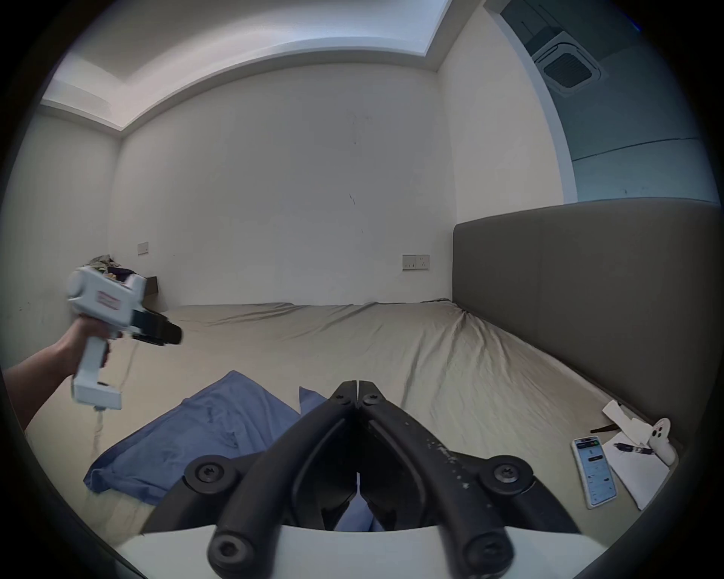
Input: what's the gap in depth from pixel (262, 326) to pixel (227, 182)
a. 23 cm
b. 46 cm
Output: a.
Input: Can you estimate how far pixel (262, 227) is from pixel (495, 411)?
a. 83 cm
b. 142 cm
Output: b.
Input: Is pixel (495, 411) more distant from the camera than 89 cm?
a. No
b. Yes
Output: a.
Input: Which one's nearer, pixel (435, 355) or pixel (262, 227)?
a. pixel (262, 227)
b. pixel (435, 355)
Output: b.
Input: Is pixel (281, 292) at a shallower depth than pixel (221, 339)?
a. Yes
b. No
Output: b.
